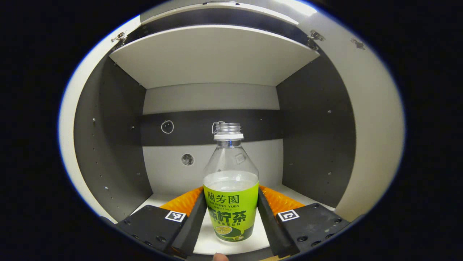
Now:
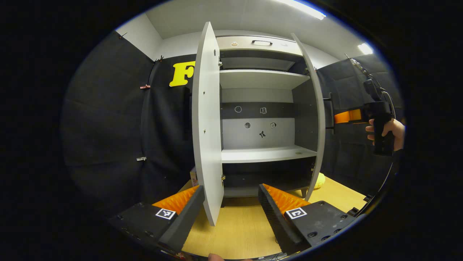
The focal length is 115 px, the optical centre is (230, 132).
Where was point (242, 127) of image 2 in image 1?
[178, 164]
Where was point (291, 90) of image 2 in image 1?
[275, 86]
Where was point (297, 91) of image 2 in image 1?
[289, 85]
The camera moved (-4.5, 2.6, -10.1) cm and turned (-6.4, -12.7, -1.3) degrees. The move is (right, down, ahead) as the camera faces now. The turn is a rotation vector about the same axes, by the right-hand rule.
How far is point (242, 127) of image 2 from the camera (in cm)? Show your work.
In image 1: (178, 164)
Lens distortion: too large to triangulate
Depth by eye ≈ 20.0 cm
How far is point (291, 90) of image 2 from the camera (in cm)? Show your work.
In image 1: (275, 86)
Lens distortion: too large to triangulate
Depth by eye ≈ 19.1 cm
